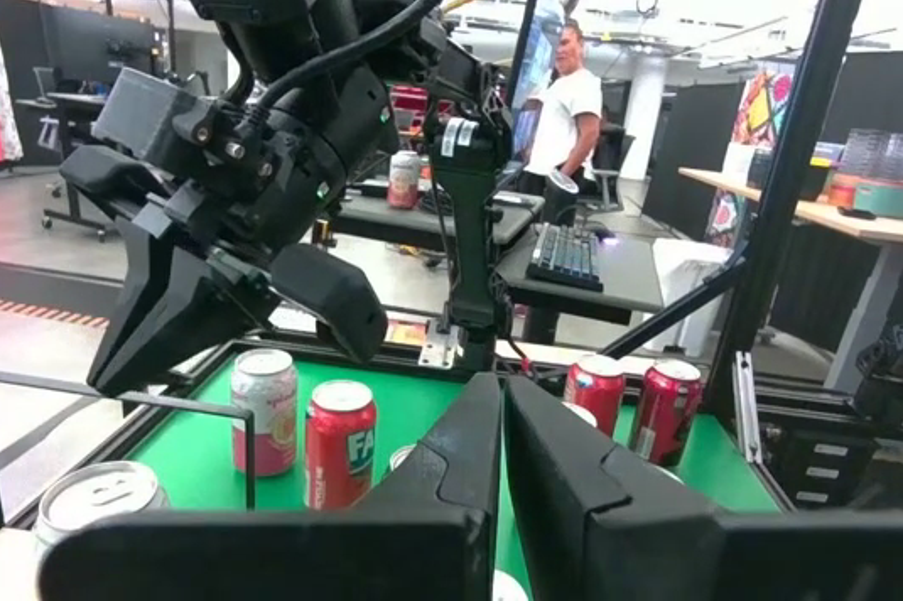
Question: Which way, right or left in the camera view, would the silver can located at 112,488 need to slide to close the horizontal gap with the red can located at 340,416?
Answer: right

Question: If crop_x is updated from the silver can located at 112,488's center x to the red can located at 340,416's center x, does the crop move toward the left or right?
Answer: right

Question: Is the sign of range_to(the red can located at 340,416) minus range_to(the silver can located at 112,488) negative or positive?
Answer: positive

